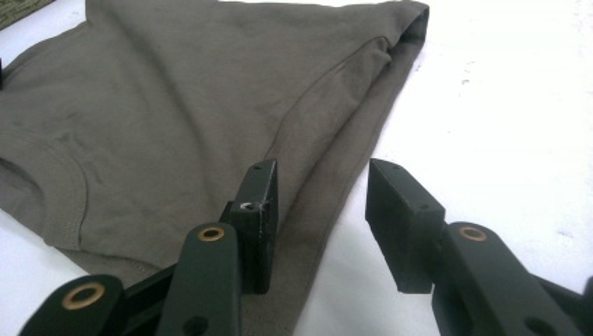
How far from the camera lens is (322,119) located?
5.71 inches

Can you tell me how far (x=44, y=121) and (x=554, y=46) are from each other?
1.036ft

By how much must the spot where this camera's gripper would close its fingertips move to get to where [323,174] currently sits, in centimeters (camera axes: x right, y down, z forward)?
(0.4, -0.3, 2.4)

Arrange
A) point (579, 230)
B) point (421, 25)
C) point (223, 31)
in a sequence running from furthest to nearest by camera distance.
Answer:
point (223, 31)
point (421, 25)
point (579, 230)

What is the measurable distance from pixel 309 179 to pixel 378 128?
0.163 feet

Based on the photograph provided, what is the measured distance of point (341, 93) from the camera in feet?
0.511

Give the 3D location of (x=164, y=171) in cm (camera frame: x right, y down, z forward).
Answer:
(-6.6, 0.2, 15.1)

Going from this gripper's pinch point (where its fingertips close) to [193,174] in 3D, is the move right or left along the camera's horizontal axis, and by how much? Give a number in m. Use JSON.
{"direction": "left", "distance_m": 0.057}

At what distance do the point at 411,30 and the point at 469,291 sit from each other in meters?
0.176

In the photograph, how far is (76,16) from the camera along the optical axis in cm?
32.8

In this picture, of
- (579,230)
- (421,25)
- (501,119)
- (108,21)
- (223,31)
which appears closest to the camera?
(579,230)

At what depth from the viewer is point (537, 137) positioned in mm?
139

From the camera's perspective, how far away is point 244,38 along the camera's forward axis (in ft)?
0.678

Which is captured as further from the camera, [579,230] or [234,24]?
[234,24]

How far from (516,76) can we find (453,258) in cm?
15.3

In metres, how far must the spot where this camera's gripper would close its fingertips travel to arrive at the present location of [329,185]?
0.024

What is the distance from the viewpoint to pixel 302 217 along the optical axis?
11.9 centimetres

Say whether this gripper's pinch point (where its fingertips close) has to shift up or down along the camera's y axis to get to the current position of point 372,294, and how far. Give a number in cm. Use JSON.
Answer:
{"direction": "down", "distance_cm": 3.9}

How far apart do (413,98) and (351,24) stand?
2.22 inches

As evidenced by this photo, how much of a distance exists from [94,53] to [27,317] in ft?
0.645

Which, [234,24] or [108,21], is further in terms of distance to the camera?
[108,21]

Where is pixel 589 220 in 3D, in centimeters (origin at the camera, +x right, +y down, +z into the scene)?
(11.0, 2.0, 11.3)

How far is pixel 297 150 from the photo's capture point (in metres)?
0.134

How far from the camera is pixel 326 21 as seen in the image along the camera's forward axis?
0.186m

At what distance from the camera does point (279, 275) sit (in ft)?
0.325

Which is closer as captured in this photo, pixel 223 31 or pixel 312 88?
pixel 312 88

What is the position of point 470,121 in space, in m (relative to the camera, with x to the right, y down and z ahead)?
(0.087, -0.023, 0.151)
